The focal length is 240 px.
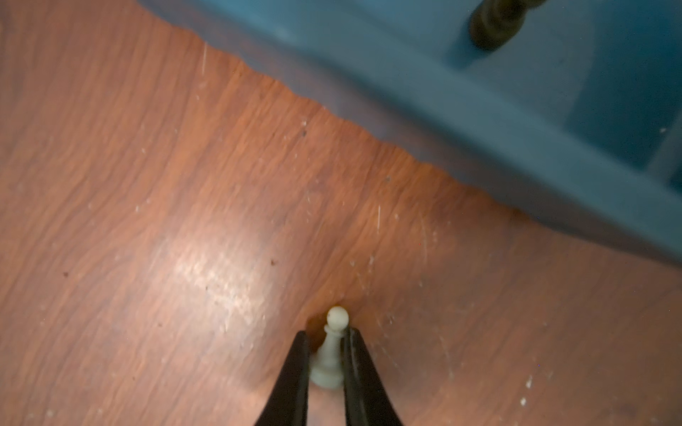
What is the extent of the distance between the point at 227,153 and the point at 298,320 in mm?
69

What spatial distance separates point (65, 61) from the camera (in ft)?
0.302

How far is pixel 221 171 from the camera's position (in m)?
0.095

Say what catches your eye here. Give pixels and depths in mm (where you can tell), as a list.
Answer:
- storage box [480,121]
- white pawn [330,354]: 95 mm

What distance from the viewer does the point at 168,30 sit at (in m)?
0.092

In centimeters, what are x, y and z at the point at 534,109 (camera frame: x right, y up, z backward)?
(7.7, 3.6, -9.0)

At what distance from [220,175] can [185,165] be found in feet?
0.047

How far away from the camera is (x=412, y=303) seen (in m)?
0.099

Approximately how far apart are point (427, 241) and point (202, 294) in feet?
0.309

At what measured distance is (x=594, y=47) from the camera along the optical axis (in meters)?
0.088

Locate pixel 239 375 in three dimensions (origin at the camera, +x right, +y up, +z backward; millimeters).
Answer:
(-38, -65, -101)

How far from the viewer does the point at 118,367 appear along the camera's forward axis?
0.330 ft

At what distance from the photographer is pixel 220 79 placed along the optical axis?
0.304 feet

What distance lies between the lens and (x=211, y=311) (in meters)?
0.099

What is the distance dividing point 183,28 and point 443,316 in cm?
14.7
